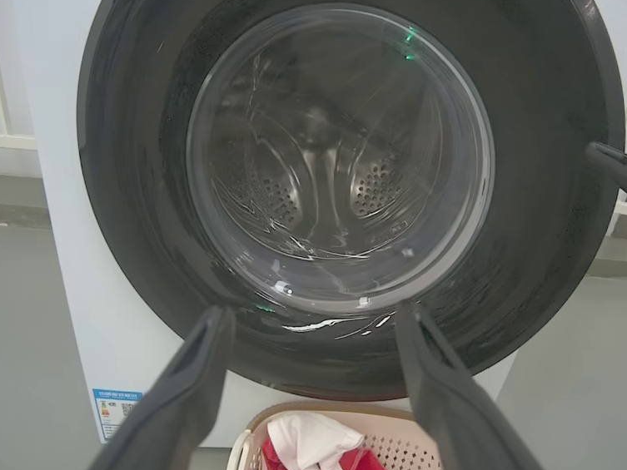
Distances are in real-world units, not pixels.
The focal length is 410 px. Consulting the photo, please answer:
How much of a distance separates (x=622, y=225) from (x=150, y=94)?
1.885m

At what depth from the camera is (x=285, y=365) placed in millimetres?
494

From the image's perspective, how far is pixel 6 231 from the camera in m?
1.301

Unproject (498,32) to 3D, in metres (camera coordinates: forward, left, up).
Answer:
(0.369, -0.166, 0.181)

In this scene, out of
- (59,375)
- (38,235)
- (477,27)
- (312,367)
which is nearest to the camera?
(477,27)

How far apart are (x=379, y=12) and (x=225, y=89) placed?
16.9 centimetres

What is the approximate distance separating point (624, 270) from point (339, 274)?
1.475m

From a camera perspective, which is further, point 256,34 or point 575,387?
point 575,387

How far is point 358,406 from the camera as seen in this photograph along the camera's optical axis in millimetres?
588

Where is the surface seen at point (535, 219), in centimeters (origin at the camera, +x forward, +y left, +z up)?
(40.2, -22.6, 1.6)

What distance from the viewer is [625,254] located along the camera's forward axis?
1.480 metres

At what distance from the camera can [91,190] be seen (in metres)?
0.430

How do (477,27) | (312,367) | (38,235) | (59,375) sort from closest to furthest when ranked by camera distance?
(477,27), (312,367), (59,375), (38,235)

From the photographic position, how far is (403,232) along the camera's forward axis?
0.508 meters

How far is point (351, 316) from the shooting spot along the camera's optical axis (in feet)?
1.648

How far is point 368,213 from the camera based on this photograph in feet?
1.668

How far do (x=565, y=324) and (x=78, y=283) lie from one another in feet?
3.992

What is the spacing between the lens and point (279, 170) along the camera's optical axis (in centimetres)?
49.2

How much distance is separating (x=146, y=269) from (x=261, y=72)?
0.248m

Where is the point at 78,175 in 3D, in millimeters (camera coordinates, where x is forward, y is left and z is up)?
(451, 253, 64)

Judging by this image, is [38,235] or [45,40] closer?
[45,40]

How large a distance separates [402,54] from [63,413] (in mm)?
784
